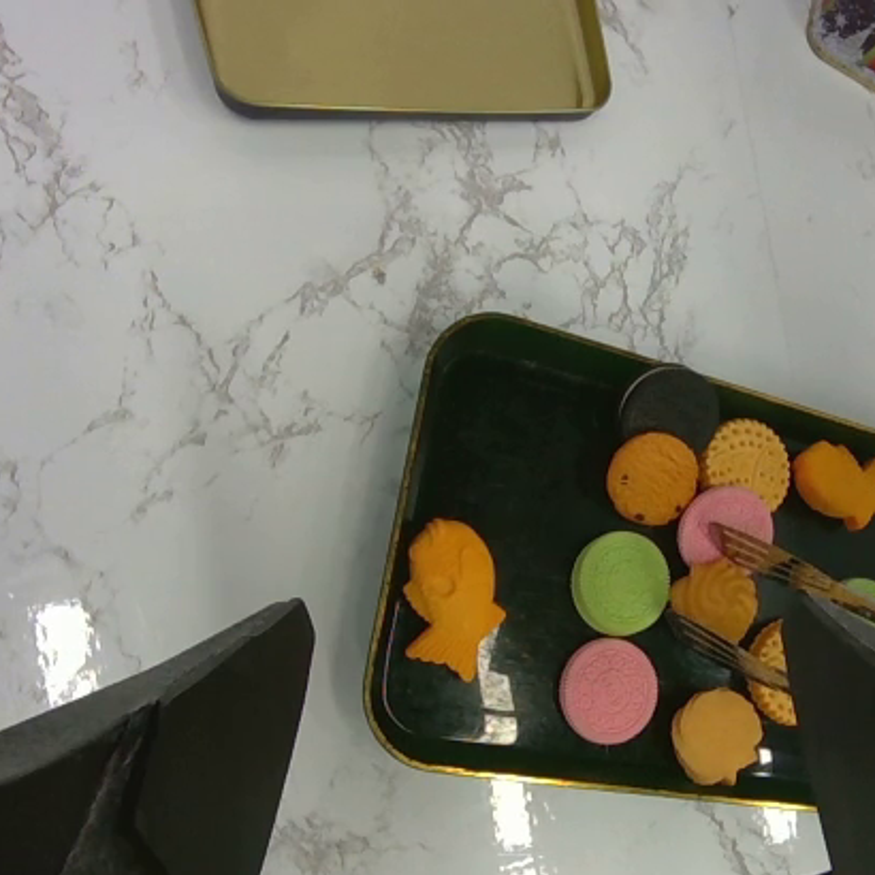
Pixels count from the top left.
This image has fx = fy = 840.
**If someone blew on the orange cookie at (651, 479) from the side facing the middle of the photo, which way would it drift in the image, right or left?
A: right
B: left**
A

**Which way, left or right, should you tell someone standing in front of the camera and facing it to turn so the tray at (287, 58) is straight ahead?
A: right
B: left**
A

